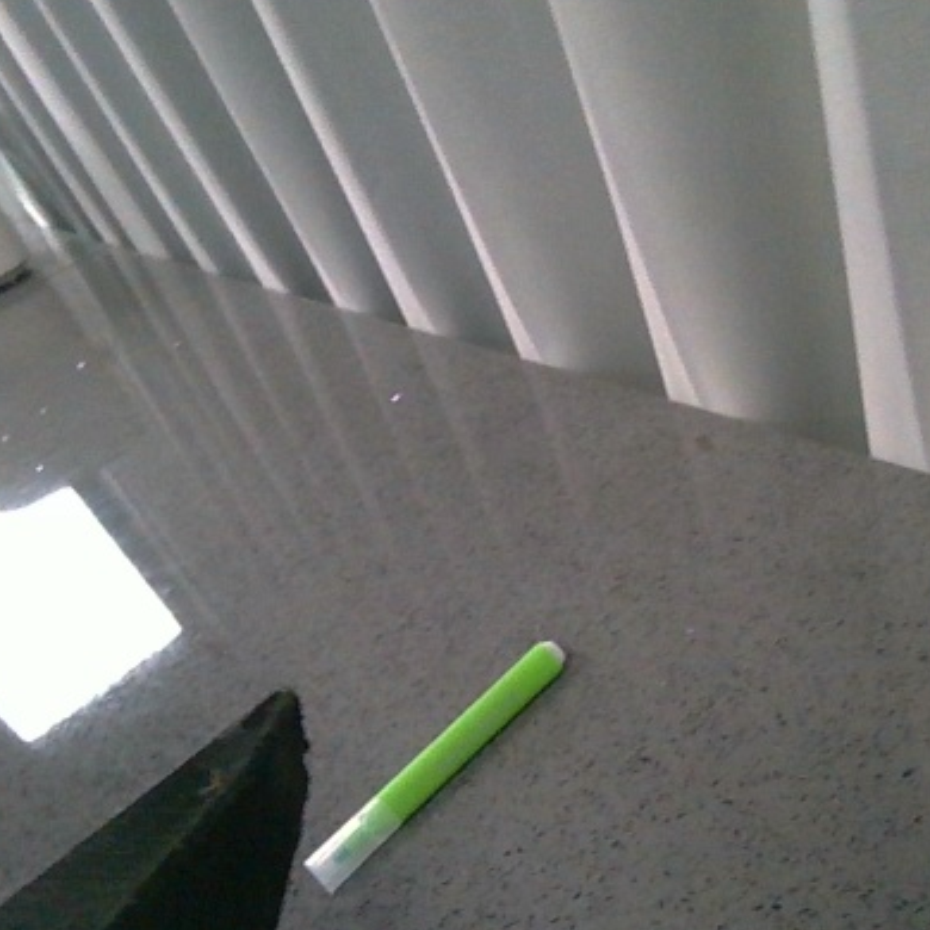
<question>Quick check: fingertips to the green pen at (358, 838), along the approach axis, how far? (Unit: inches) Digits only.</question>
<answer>6.9</answer>
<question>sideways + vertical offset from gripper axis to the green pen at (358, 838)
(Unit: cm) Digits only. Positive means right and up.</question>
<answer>[-9.4, -22.2]</answer>
